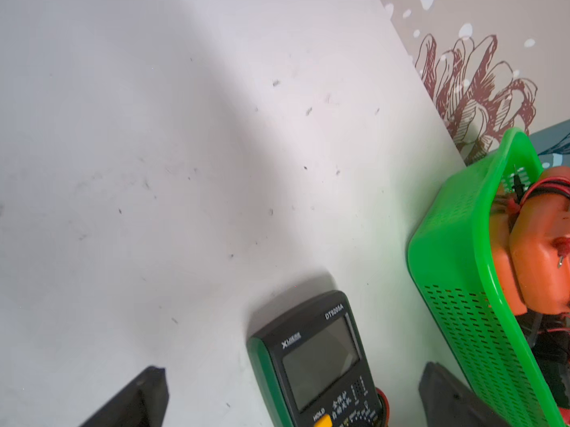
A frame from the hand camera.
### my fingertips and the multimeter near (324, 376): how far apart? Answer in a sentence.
The multimeter near (324, 376) sits 10.9 centimetres from the gripper's fingertips.

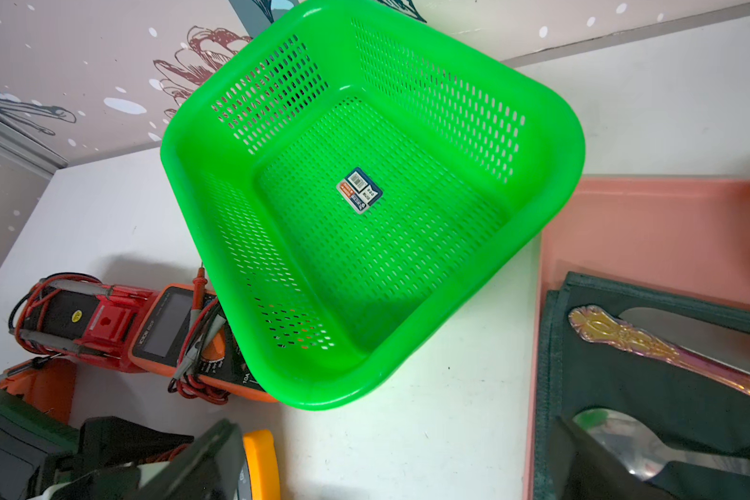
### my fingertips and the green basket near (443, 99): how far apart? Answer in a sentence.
The green basket near (443, 99) sits 28.5 centimetres from the gripper's fingertips.

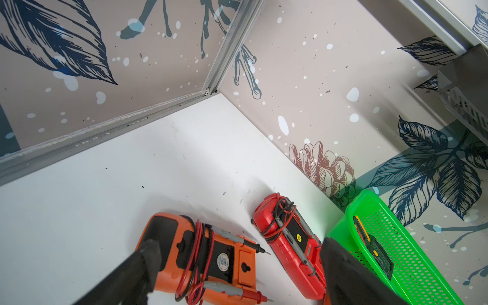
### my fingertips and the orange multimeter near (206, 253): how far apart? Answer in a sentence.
The orange multimeter near (206, 253) sits 15.7 centimetres from the gripper's fingertips.

